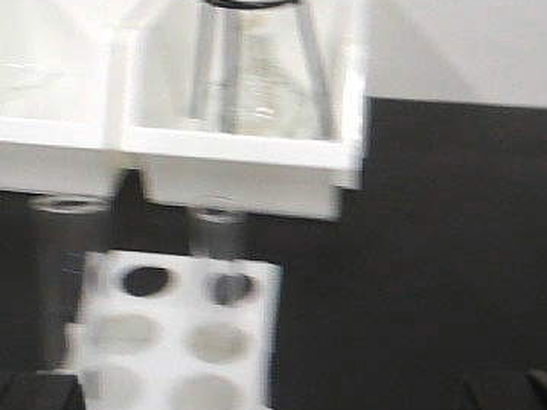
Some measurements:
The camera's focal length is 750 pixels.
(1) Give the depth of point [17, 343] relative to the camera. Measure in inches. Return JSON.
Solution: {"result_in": 16.1}
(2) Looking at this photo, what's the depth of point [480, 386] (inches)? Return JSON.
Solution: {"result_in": 4.0}
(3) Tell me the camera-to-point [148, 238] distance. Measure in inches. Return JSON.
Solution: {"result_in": 19.5}
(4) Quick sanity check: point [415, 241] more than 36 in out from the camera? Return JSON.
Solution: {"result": false}
